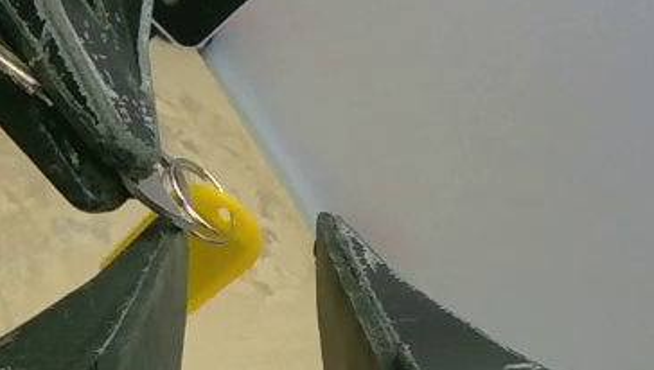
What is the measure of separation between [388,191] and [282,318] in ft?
0.573

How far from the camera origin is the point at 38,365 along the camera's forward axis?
7.7 centimetres

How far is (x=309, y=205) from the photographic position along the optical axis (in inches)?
33.96

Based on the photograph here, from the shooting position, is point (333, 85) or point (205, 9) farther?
point (333, 85)

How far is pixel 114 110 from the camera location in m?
0.120

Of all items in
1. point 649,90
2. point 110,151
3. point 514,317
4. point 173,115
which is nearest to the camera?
point 110,151

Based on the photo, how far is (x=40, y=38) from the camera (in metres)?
0.120

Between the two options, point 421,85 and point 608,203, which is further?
point 421,85

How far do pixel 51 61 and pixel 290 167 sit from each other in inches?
29.76

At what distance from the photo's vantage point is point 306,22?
848 mm

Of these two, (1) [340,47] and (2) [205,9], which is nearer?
(2) [205,9]

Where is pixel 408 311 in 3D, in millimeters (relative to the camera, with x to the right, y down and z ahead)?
(10, 15, 97)

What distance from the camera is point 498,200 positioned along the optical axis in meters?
0.736

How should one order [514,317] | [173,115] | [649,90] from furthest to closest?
1. [173,115]
2. [514,317]
3. [649,90]

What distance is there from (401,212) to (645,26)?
28.7 centimetres

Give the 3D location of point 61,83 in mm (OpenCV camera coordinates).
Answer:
(-42, -16, 119)

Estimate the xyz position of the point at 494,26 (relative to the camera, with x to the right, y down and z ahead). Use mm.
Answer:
(151, -145, 719)

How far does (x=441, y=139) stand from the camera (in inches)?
30.11

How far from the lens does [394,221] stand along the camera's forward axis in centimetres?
80.9

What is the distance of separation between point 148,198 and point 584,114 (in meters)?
0.607

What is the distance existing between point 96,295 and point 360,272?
3.6 cm

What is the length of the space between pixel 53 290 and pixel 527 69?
444mm

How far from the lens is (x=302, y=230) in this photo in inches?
33.07
